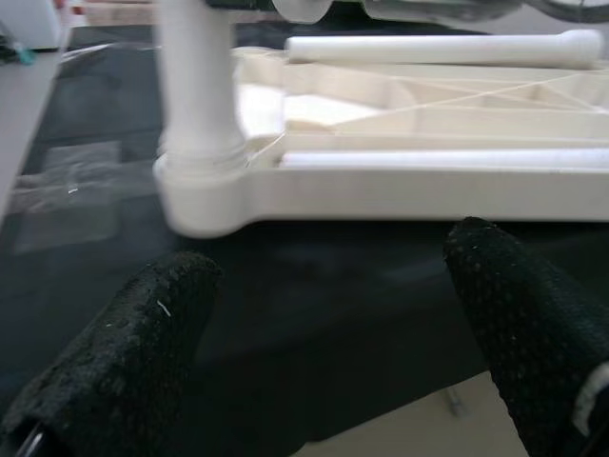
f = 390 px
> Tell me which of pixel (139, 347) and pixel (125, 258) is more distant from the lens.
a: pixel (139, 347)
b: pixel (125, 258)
b
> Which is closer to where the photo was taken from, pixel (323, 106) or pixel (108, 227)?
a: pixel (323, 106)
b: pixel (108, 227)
b
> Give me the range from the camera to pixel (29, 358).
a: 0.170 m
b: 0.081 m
a
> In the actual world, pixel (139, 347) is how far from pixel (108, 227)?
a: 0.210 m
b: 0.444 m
a
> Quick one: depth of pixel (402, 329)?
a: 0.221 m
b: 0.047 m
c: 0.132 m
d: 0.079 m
a
